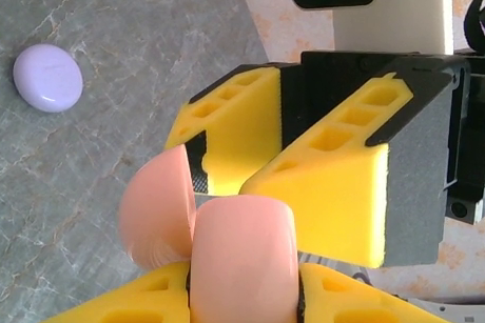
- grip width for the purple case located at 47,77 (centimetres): 4.7
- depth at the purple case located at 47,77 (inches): 11.3
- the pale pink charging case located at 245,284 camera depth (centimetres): 7.0
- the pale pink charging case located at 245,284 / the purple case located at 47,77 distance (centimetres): 26.3
